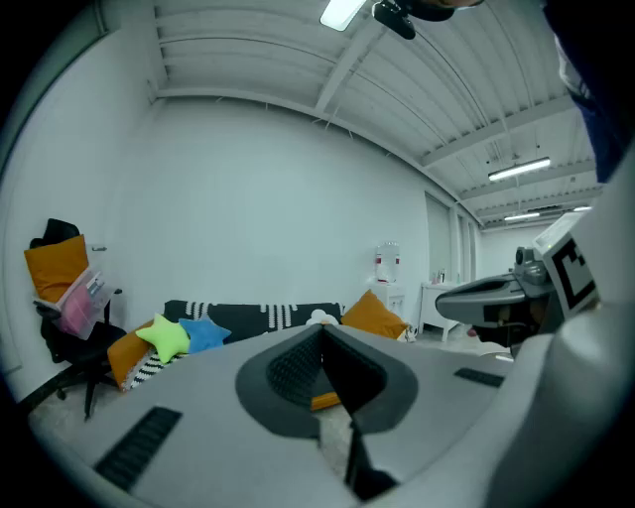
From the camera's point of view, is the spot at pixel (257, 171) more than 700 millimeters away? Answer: yes
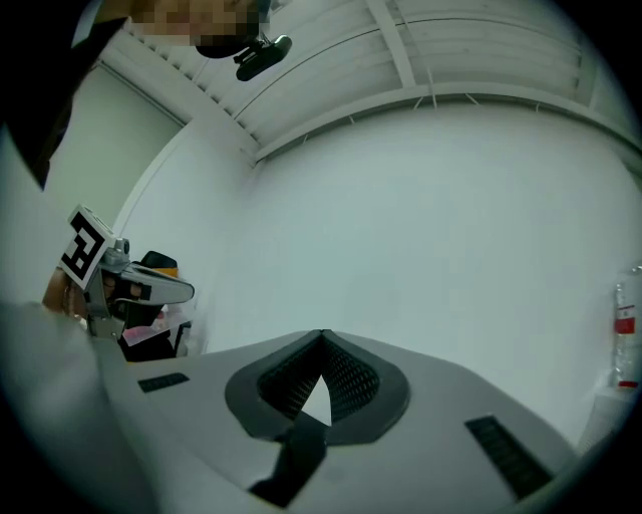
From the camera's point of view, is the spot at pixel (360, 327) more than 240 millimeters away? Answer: yes
